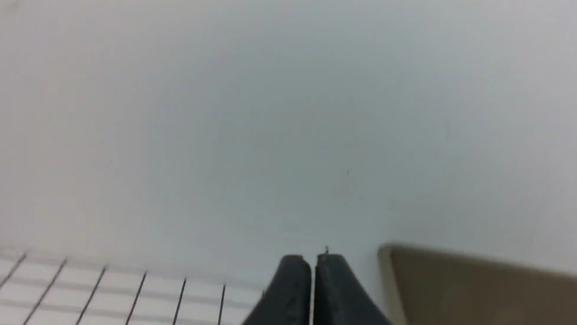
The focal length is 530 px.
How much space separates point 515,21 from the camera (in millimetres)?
508

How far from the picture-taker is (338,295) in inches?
3.68

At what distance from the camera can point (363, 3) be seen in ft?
1.629

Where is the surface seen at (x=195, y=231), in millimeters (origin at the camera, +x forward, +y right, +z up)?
(594, -104, -77)

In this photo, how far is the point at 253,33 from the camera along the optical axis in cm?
50.6

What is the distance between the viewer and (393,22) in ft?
1.655

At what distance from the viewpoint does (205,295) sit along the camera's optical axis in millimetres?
580

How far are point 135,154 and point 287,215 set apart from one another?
0.572 feet

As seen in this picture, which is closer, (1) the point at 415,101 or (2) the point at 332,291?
(2) the point at 332,291

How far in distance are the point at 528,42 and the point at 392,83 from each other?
0.452ft

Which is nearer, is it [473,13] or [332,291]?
[332,291]

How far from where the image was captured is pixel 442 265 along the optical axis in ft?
2.008

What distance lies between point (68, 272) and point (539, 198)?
1.703 ft

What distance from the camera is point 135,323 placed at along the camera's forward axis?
52.0cm

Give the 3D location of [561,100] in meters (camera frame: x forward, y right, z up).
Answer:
(0.542, 0.282, 0.064)

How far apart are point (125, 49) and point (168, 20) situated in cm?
5.1

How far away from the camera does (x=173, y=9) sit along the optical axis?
19.54 inches

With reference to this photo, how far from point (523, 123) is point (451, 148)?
0.079 m

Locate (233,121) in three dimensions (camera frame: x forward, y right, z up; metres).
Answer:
(0.543, -0.056, 0.041)

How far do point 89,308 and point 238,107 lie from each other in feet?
0.804
